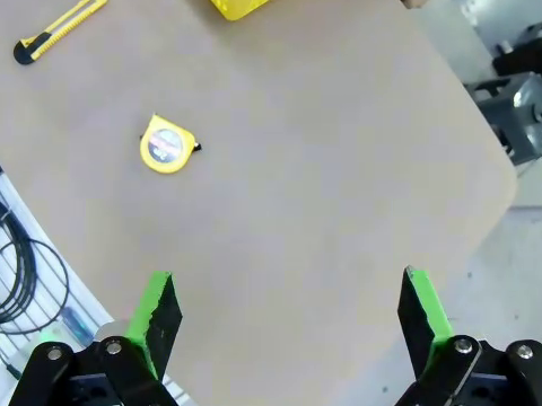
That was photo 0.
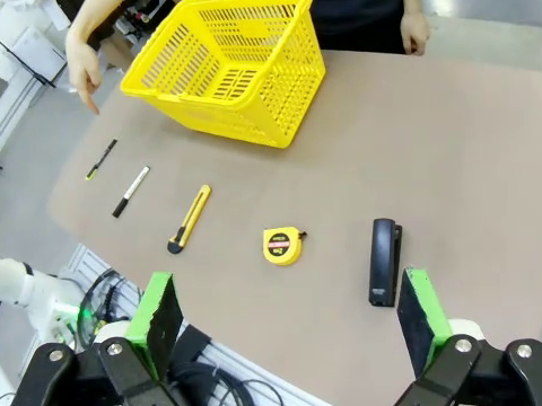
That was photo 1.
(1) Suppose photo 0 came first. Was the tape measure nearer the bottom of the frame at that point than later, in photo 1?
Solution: no
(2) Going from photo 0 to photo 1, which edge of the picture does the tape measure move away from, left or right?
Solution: left
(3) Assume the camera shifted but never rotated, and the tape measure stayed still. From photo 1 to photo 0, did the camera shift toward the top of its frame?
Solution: no
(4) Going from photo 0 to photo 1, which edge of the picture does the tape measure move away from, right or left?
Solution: left
